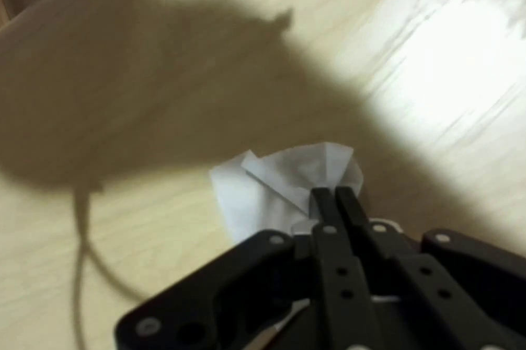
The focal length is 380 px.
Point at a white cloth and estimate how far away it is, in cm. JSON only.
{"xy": [262, 185], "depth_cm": 18.0}
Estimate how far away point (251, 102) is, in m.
0.18
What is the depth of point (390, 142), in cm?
16.6
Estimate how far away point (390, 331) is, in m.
0.09
